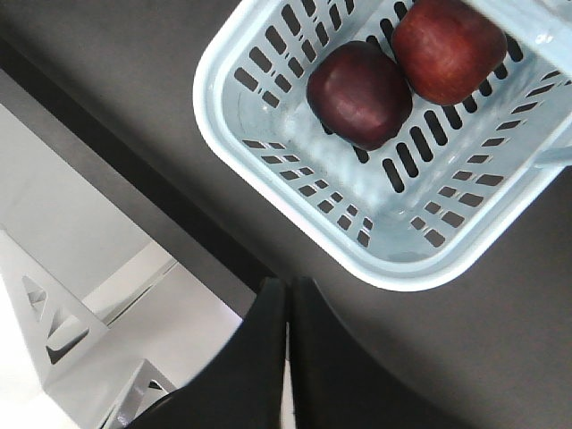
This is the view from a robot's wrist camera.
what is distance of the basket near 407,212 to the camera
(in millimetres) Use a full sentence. The basket near 407,212 sits 385 millimetres from the camera.
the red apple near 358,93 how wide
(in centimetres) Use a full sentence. In reality, the red apple near 358,93 is 7.9 centimetres wide.
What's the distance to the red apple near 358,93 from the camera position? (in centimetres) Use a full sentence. The red apple near 358,93 sits 33.5 centimetres from the camera.
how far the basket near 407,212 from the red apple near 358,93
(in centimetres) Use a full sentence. The distance of the basket near 407,212 from the red apple near 358,93 is about 11.6 centimetres.
